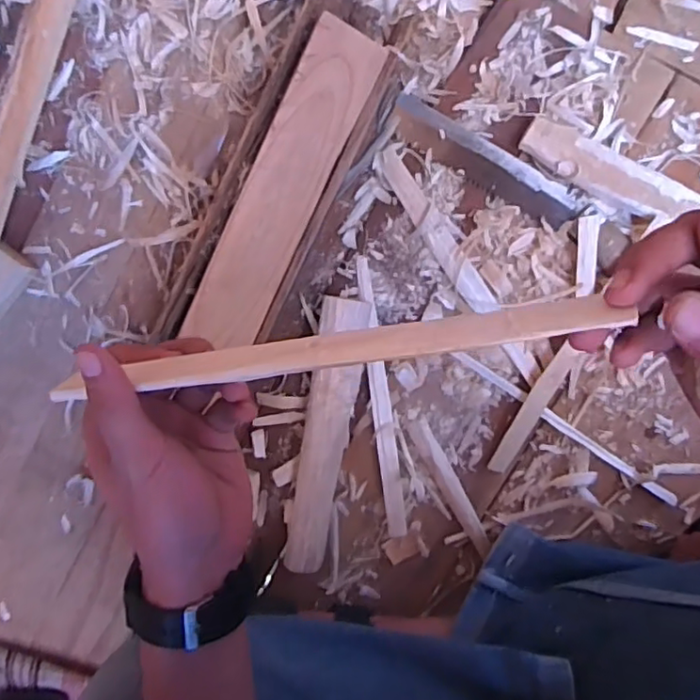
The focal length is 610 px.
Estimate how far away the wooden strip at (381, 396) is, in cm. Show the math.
Opposite edges: (360, 255), (399, 538)
Physical size ≈ 26.2 cm
Size in pixels = √((399 - 360)² + (538 - 255)²) = 286 px
Distance = focal length · physical size / size in pixels = 610 · 26.2 / 286 = 55.9 cm
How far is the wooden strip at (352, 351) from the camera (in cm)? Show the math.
Opposite edges: (129, 380), (627, 310)
Physical size ≈ 20.6 cm
Size in pixels = √((627 - 129)² + (380 - 310)²) = 503 px
Distance = focal length · physical size / size in pixels = 610 · 20.6 / 503 = 25.0 cm
